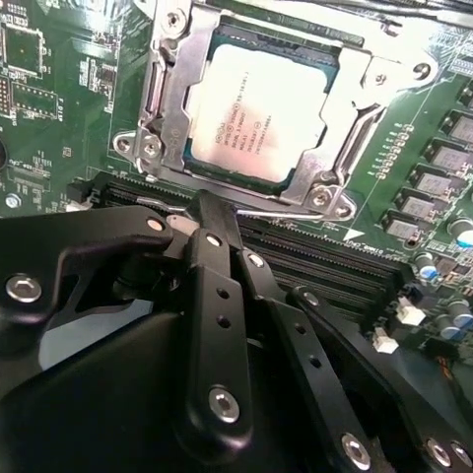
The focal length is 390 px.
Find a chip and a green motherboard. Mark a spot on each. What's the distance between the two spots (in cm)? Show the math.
Chip: at (255, 122), depth ≈ 14.0 cm
Green motherboard: at (42, 73), depth ≈ 15.5 cm
Offset in the image plane ≈ 8.5 cm
Depth offset = 15.5 − 14.0 = 1.5 cm
Distance = √(offset in the image plane² + depth offset²) = √(8.5² + 1.5²) = 8.6 cm
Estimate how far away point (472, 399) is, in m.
0.177
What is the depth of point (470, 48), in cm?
12.0
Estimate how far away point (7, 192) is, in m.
0.194
